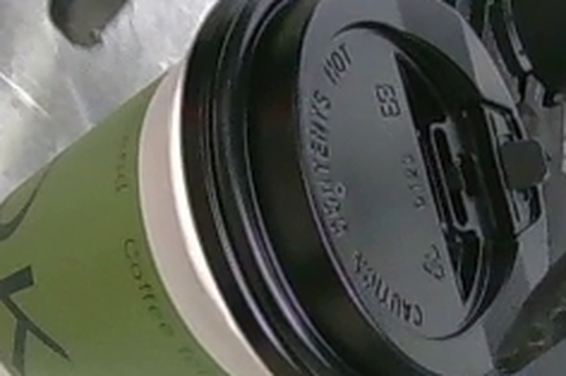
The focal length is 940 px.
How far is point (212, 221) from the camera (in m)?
0.147
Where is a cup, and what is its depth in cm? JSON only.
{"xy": [298, 228], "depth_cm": 14.8}
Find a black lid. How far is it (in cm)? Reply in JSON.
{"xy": [363, 164], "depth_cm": 16.4}
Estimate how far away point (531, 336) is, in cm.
14.7
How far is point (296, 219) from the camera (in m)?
0.148
